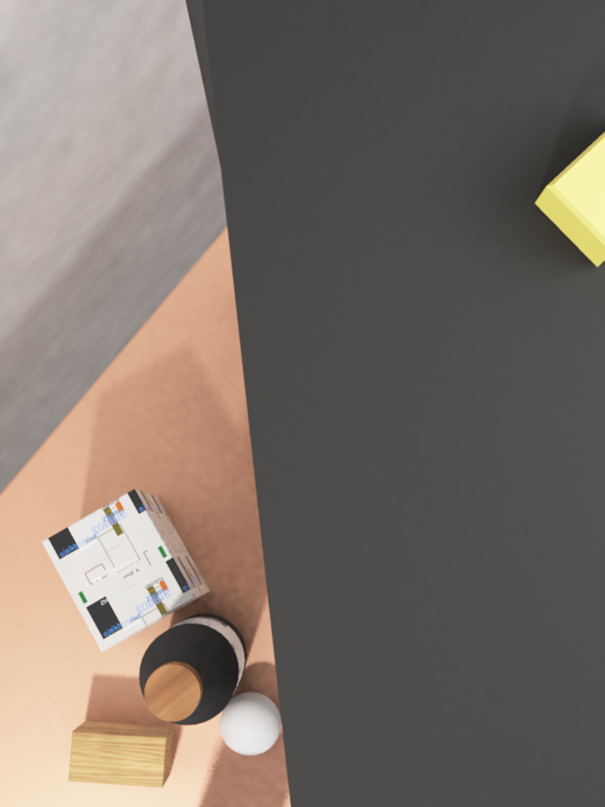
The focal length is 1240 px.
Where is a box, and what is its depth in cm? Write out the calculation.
Pixel: (125, 567)
Edges: (94, 512), (155, 621)
Size in pixels = sqrt((155 - 94)**2 + (621 - 512)**2) = 125 px
Physical size ~ 7.9 cm
Distance from the camera = focal length * physical size / size in pixels = 1240 * 7.9 / 125 = 78.4 cm
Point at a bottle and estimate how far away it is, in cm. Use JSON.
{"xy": [193, 669], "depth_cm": 68.0}
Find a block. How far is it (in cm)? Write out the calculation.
Pixel: (120, 754)
Edges: (71, 750), (170, 757)
Size in pixels = sqrt((170 - 71)**2 + (757 - 750)**2) = 99 px
Physical size ~ 6.8 cm
Distance from the camera = focal length * physical size / size in pixels = 1240 * 6.8 / 99 = 85.2 cm
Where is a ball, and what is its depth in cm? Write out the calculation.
Pixel: (250, 723)
Edges: (232, 749), (269, 699)
Size in pixels = sqrt((269 - 232)**2 + (749 - 699)**2) = 62 px
Physical size ~ 4.2 cm
Distance from the camera = focal length * physical size / size in pixels = 1240 * 4.2 / 62 = 84.0 cm
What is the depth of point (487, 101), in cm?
36.2
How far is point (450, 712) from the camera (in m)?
0.34
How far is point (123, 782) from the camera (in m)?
0.84
